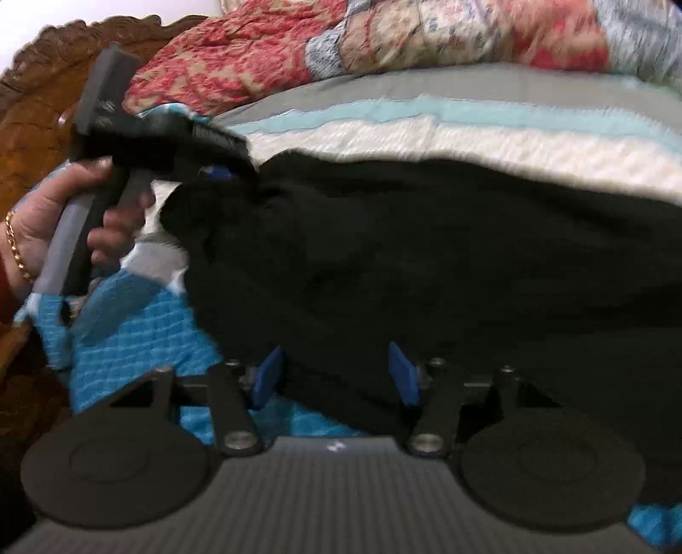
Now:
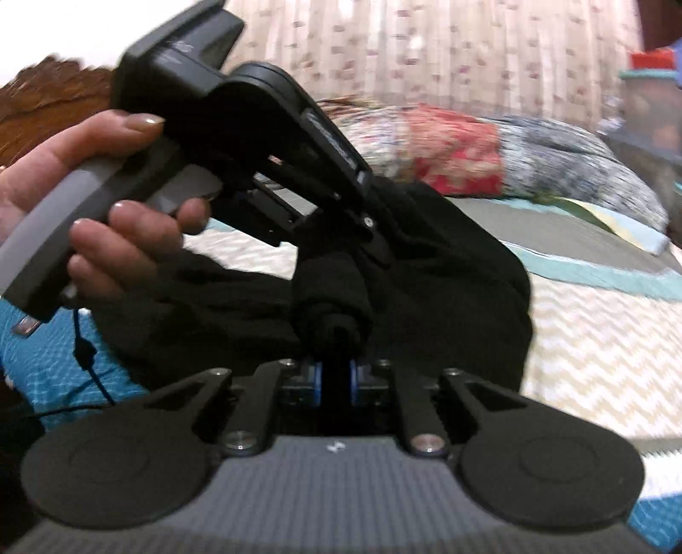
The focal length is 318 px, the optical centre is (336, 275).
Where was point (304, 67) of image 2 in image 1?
out of view
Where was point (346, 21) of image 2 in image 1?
out of view
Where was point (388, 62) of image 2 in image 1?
out of view
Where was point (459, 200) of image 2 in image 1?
[569, 76]
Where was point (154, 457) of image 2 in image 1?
on the gripper
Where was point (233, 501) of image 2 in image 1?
on the gripper
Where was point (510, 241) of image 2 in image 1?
[648, 120]
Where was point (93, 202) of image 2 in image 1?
moved
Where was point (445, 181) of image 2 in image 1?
[551, 53]
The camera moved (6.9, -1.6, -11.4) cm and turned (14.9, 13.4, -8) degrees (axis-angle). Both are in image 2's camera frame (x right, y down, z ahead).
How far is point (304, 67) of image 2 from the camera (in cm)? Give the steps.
Match in image 1: out of view, so can't triangulate
Depth by eye ≈ 109.9 cm
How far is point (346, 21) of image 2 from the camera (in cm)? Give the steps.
Match in image 1: out of view, so can't triangulate
Depth by eye ≈ 95.4 cm
